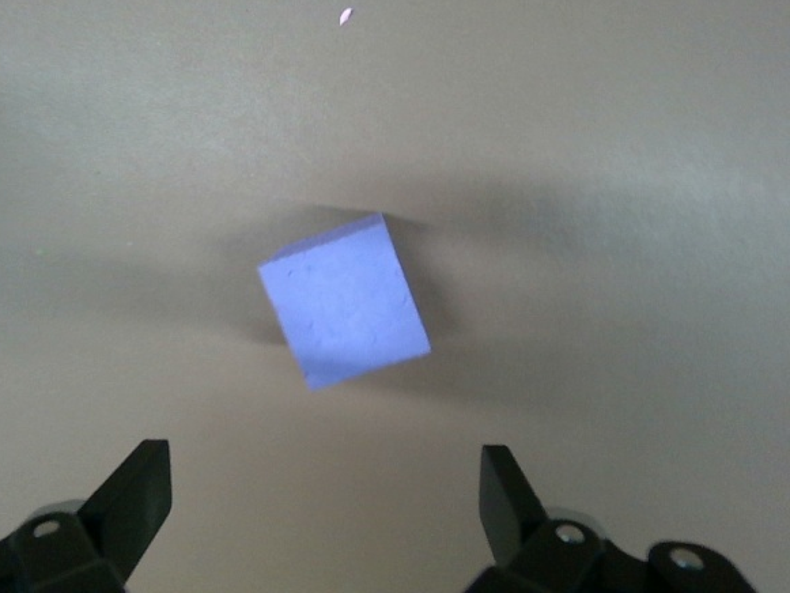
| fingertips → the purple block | 3.5 inches. |
